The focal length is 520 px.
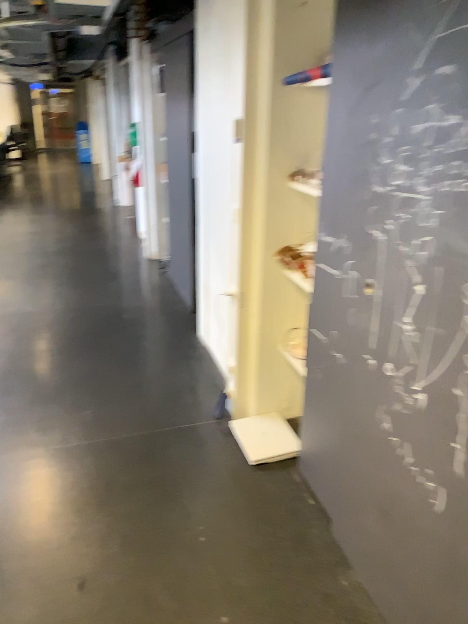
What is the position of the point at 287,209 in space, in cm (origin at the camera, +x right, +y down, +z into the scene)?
(25, -44, 235)

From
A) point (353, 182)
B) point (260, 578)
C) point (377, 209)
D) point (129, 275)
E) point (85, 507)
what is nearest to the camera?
point (377, 209)

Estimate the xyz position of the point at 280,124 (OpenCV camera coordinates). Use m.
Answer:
(0.20, -0.78, 2.21)

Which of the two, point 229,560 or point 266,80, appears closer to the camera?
point 229,560

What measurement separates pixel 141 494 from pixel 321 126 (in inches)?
70.0

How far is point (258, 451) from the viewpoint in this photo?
2.46m

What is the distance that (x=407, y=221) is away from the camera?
54.5 inches

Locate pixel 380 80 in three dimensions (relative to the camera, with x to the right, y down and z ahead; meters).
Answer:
(0.42, -0.64, 1.47)

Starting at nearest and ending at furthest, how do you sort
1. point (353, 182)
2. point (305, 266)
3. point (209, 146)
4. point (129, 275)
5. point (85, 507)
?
point (353, 182) < point (85, 507) < point (305, 266) < point (209, 146) < point (129, 275)

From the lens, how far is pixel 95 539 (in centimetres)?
199

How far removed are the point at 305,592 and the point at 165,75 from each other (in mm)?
4034

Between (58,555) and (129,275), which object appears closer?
(58,555)

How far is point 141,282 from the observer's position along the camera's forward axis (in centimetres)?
480

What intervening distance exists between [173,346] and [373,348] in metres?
2.16

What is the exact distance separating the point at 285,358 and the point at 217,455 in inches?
23.0

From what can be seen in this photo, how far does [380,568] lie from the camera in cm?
169

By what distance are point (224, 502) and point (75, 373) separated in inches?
56.6

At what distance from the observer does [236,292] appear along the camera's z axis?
256 centimetres

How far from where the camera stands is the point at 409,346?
142cm

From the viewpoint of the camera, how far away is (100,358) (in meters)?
3.38

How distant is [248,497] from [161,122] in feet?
12.1

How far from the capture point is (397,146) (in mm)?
1395

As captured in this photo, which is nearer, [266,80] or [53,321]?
[266,80]
